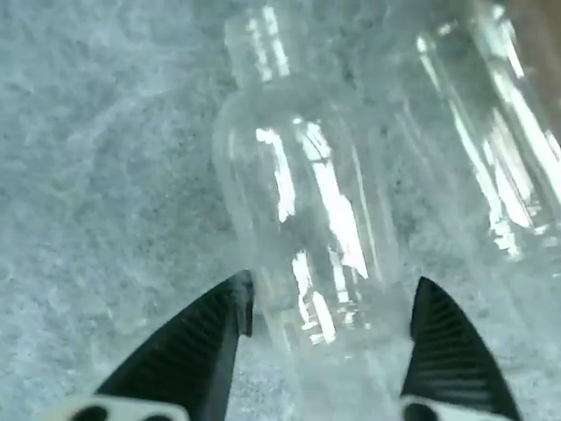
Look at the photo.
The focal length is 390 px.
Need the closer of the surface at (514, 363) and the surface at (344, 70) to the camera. the surface at (344, 70)
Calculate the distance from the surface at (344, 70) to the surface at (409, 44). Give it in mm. 19 mm
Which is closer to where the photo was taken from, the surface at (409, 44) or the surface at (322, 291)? the surface at (409, 44)
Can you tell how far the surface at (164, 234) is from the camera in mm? 133 mm
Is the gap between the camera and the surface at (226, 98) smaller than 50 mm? no
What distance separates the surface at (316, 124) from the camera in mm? 118 mm
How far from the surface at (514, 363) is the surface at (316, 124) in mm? 123 mm
